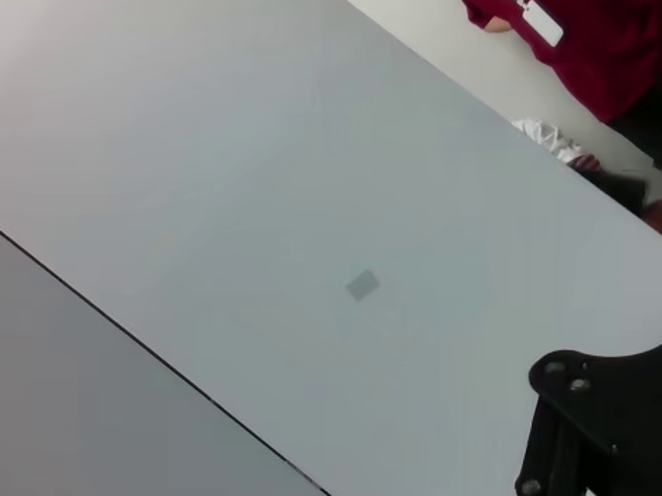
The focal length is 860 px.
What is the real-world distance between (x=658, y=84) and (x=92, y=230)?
3.186ft

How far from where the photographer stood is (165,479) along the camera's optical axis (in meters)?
0.690

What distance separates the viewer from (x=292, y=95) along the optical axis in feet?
2.421

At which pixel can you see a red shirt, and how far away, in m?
(560, 9), 1.321 m

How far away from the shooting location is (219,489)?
71.8 cm

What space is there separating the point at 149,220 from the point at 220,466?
22.9cm

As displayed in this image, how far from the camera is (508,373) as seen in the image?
74.9cm

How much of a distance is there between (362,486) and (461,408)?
12.0 cm

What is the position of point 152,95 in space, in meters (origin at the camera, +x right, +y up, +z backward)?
(-0.156, 0.133, -0.757)

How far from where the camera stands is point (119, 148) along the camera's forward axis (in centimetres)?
76.8

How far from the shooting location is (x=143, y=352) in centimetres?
78.0

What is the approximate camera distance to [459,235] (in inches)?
28.97

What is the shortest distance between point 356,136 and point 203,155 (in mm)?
136

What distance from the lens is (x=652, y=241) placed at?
2.344 ft

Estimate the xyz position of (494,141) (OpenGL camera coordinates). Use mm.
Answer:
(133, 87, -718)
